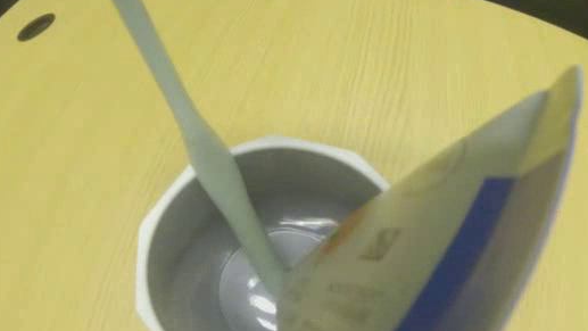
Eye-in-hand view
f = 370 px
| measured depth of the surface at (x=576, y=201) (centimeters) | 21.1 |
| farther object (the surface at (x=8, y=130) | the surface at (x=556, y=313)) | surface at (x=8, y=130) |
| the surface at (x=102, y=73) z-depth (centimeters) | 28.3 |
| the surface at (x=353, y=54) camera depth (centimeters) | 28.1 |
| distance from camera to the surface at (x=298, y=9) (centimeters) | 31.6 |
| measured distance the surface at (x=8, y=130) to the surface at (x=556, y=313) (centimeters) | 45.9 |
